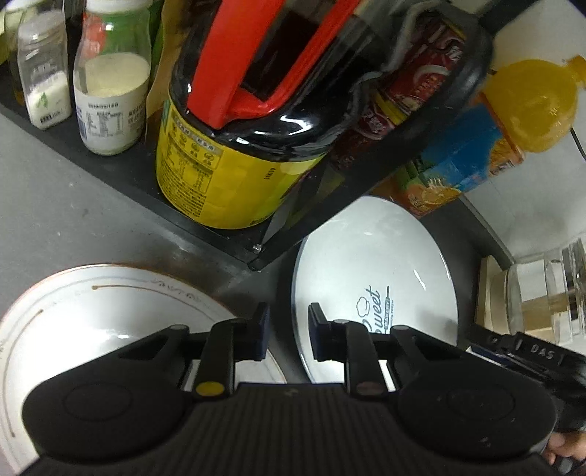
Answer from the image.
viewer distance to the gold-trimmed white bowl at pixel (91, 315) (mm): 130
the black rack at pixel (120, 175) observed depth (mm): 167
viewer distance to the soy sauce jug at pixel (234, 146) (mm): 111
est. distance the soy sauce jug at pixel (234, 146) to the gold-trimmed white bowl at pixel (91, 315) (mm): 131
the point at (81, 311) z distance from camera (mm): 126
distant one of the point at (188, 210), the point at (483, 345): point at (483, 345)
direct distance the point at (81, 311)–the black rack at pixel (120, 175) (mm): 99
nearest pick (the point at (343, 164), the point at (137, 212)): point at (137, 212)
